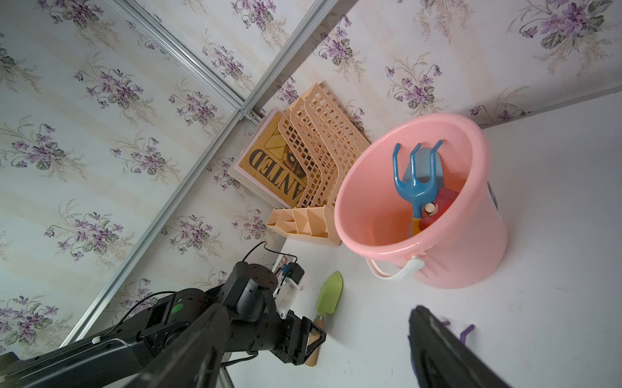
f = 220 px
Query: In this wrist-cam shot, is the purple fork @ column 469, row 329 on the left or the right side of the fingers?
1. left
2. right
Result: 2.
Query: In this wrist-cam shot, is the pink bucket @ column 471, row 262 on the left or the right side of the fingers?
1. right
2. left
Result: 1.
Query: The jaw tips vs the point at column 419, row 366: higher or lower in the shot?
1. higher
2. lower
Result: 1.
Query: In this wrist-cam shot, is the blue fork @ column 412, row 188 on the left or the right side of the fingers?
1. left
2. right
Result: 2.
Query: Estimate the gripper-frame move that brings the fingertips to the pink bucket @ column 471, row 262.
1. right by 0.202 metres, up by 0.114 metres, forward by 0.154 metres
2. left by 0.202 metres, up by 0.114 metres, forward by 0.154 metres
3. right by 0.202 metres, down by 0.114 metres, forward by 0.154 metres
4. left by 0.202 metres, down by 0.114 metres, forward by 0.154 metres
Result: 3.
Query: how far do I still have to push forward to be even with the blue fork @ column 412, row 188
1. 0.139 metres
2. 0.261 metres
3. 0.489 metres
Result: 2.
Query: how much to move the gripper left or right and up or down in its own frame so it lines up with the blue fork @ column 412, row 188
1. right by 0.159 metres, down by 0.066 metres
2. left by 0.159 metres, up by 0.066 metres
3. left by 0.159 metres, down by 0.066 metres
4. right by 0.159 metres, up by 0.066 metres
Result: 1.
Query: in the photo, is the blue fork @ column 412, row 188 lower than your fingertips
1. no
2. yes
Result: 1.
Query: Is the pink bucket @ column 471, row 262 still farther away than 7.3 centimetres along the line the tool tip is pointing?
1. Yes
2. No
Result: 1.
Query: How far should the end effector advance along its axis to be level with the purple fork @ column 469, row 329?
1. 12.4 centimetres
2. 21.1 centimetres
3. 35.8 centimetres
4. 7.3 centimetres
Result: 1.
